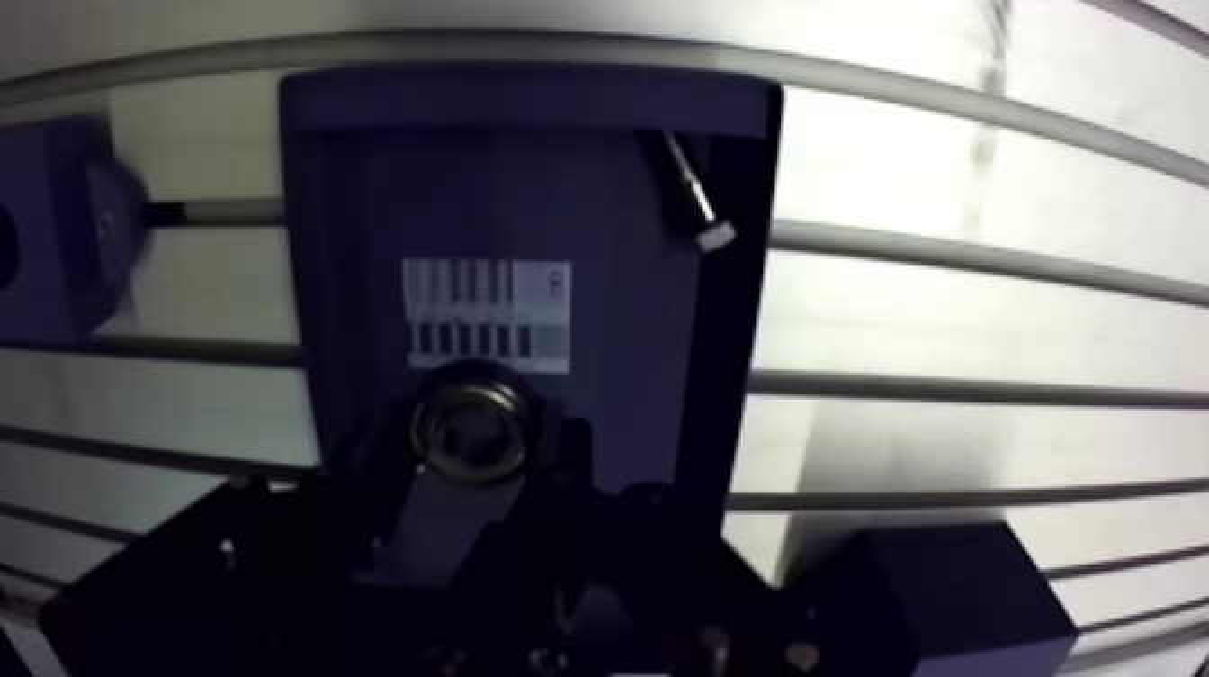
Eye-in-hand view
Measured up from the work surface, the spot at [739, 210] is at 0.8 inches.
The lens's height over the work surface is 7.7 inches.
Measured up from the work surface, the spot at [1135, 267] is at 0.0 inches.
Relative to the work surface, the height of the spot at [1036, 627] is 2.5 inches.
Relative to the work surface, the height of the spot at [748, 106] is 1.1 inches.
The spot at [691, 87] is 1.1 inches above the work surface.
